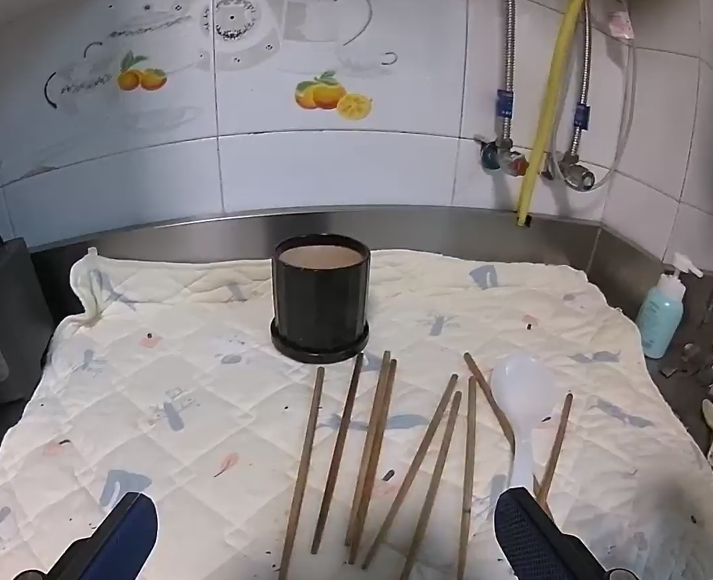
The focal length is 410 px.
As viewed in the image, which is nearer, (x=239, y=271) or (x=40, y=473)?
(x=40, y=473)

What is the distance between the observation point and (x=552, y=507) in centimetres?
27.7

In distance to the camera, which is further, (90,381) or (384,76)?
(384,76)

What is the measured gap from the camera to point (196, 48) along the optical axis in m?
0.421

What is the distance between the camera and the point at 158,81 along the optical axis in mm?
427

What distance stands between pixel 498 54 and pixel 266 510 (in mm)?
628

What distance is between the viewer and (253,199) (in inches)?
21.13

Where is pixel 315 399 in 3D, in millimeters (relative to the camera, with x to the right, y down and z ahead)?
(-38, 104, 379)

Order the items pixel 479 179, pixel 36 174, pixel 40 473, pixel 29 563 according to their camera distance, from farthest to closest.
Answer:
pixel 479 179, pixel 36 174, pixel 40 473, pixel 29 563

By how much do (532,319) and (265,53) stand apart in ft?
1.622

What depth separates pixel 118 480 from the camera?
0.274 meters

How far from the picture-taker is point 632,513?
0.263m

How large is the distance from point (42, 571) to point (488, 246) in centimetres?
68.2

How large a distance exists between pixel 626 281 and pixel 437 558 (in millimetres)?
584

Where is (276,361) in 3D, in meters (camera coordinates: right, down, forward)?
(-0.086, 0.076, 0.431)

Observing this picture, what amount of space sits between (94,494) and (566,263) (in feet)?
2.491

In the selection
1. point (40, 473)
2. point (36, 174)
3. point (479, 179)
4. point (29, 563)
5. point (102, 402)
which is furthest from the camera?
point (479, 179)

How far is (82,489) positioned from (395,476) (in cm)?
27.1

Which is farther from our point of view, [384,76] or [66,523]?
[384,76]

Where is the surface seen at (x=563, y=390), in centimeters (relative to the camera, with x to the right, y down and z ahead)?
(23.6, 10.2, 41.2)

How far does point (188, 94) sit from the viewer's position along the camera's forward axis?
1.466 feet

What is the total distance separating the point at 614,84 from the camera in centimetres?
54.0

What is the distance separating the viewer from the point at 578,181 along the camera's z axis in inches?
21.34
